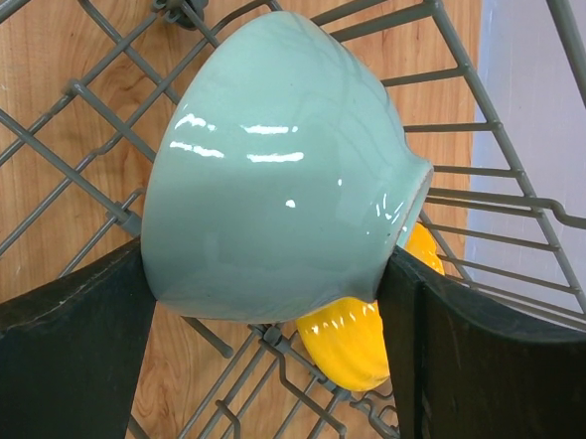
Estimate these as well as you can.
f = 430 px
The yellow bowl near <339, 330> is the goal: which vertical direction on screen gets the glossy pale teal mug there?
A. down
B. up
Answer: A
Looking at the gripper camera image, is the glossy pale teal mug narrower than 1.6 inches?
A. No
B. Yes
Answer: A
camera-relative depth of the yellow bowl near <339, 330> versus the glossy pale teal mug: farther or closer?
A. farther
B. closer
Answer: A
